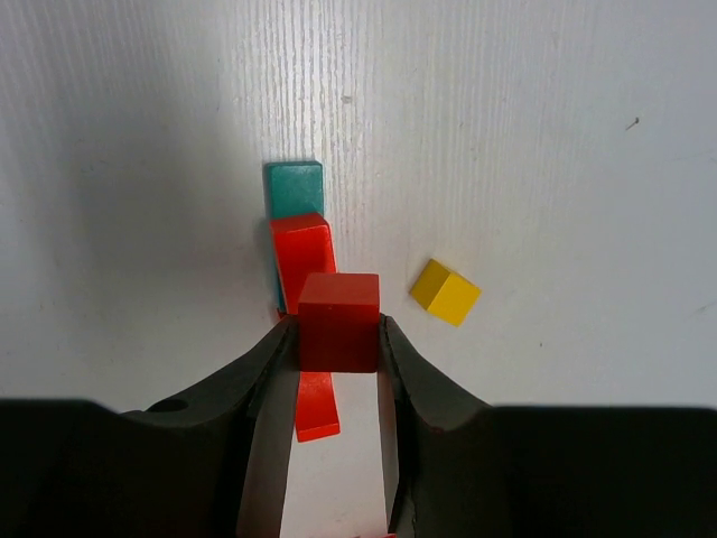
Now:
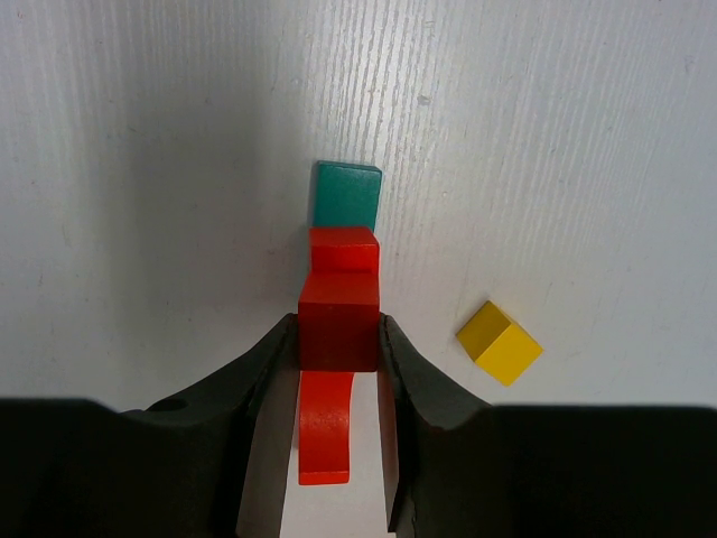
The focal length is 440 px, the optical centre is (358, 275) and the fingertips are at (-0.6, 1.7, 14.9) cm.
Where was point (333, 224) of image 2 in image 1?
[288, 215]
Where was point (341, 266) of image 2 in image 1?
[301, 247]
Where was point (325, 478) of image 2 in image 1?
[319, 431]
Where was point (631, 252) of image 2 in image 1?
[541, 199]
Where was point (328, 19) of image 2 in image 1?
[255, 44]
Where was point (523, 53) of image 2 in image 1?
[422, 48]
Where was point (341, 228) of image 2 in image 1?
[295, 217]
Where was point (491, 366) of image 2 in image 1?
[441, 312]
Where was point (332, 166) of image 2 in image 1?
[279, 166]
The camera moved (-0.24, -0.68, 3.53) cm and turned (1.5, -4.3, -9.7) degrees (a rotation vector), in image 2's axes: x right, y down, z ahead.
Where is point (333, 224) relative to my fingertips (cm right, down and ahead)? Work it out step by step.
Match in image 1: (288, 215)
Lens distortion: small
With the camera's turn undone = (288, 215) rotated by (-1.5, 4.3, 9.7) degrees = (332, 219)
Shift in y = 219 - 224 = -5 px, too small to triangulate
Estimated depth ≈ 18.0 cm
Right of the camera = (x - centre x) · depth / focal length = (333 - 358) · 18.0 / 440 = -1.0 cm
Down from the camera = (y - centre y) · depth / focal length = (224 - 275) · 18.0 / 440 = -2.1 cm
From the fingertips = (right, down, depth) - fingertips = (-1.0, -2.1, 18.0) - (-0.6, 1.7, 14.9) = (-0.4, -3.8, 3.1) cm
Between the fingers? no
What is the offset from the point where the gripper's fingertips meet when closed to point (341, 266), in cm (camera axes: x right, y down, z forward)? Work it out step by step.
Match in image 1: (301, 247)
Lens distortion: small
With the camera's turn undone = (301, 247) rotated by (-1.5, 4.3, 9.7) degrees = (339, 252)
Shift in y = 252 - 266 = -14 px
Pixels from centre = 252 - 275 = -23 px
Depth = (focal length · move down - pixels from centre · move ahead) / shift = (440 · (-0.68) - (-23) · 3.53) / (-14) = (-299.2 - (-81.19)) / (-14) = -218.01 / (-14) = 15.6 cm
Right of the camera = (x - centre x) · depth / focal length = (341 - 358) · 15.6 / 440 = -0.6 cm
Down from the camera = (y - centre y) · depth / focal length = (266 - 275) · 15.6 / 440 = -0.3 cm
From the fingertips = (right, down, depth) - fingertips = (-0.6, -0.3, 15.6) - (-0.6, 1.7, 14.9) = (0.0, -2.0, 0.7) cm
Between the fingers? no
